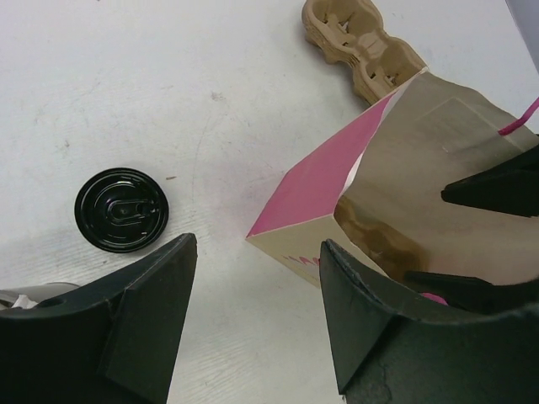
the black lid seen at <120, 205> forward separation from fingertips along the gripper's axis: 142 millimetres
the black lid seen at <120, 205> lateral offset from jaws: left 156 millimetres
